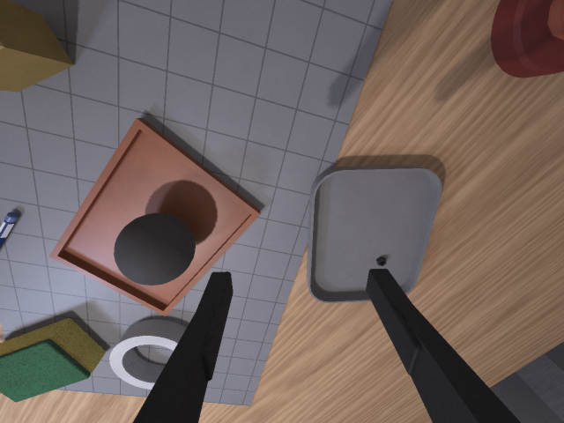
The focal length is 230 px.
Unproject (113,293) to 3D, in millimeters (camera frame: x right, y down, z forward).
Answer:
(-205, 99, 276)

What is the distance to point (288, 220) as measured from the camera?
252 millimetres

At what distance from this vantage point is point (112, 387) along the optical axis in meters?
0.34

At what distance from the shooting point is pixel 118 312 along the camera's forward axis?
0.29 metres

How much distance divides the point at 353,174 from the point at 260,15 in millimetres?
158

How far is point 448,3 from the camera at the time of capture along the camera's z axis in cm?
18.6

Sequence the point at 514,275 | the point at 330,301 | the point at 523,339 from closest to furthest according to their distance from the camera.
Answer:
the point at 330,301 → the point at 514,275 → the point at 523,339

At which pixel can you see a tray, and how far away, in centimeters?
(368,227), 25.8 centimeters

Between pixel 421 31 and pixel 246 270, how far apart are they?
0.29 metres

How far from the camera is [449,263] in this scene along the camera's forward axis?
291 mm

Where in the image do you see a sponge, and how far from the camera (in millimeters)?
(47, 359), 264 millimeters

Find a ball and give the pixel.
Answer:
(154, 248)

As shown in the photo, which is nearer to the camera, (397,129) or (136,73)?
(136,73)

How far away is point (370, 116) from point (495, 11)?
0.12 metres

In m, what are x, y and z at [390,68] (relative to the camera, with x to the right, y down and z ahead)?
(0.097, -0.127, 0.202)

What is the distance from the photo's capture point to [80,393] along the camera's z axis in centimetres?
34.8

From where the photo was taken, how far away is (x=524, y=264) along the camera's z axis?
0.30 m

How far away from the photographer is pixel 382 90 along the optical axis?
0.21 m

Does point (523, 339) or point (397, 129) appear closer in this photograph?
point (397, 129)

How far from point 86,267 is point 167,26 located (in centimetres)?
25.4

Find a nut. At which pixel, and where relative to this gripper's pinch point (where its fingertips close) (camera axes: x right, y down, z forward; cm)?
(382,263), offset (11.2, 2.8, 16.3)
